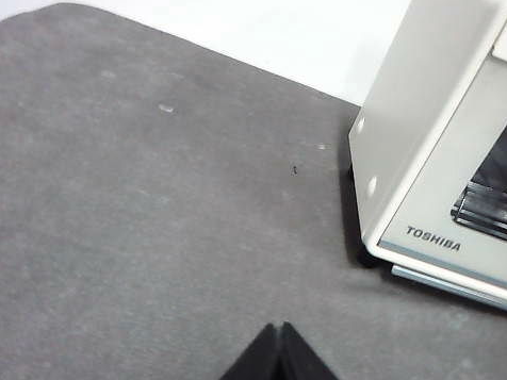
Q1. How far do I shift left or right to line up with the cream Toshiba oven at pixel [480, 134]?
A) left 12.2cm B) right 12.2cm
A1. B

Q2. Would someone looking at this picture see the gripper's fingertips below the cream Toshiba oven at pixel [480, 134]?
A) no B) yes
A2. B

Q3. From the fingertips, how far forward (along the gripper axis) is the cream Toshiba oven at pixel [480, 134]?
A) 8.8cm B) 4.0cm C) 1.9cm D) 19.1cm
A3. D

